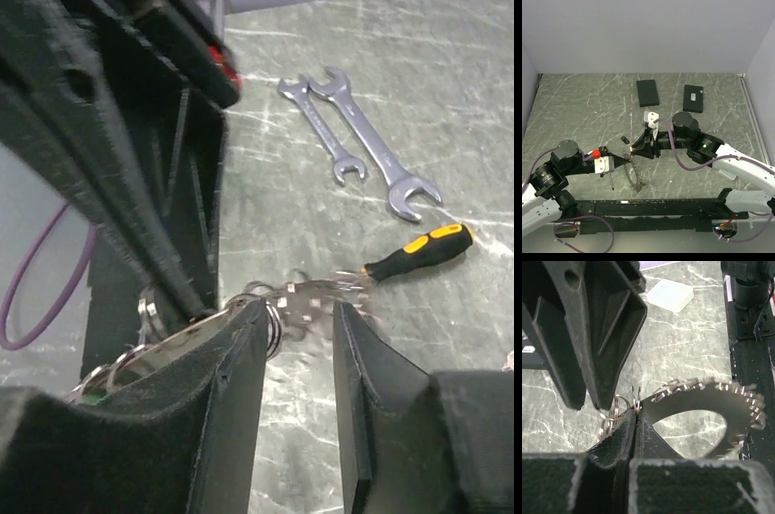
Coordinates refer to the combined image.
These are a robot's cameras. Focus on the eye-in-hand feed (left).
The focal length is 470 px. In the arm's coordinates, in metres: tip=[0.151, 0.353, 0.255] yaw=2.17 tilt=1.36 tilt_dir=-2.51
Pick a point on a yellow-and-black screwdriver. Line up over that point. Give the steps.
Yellow-and-black screwdriver: at (419, 251)
Going straight down, the gripper lands at: (347, 425)
Gap right in the picture ~ 0.066 m
Gap up in the picture ~ 0.138 m
Picture right, in the arm's axes = (cos(yaw), sin(yaw)) = (cos(2.17), sin(2.17)) = (-0.564, 0.826)
Picture up, in the arm's axes = (-sin(yaw), cos(yaw)) = (-0.826, -0.564)
Move = gap right * picture right + gap up * picture up = 0.066 * (-0.564, 0.826) + 0.138 * (-0.826, -0.564) = (-0.151, -0.023) m
Goal = tip + move = (0.151, 0.353) + (-0.151, -0.023) = (0.000, 0.330) m
Length of the move = sqrt((-0.151)**2 + (-0.023)**2) = 0.153 m
Lined up before the move (within 0.02 m)? 0.153 >= 0.02, so no
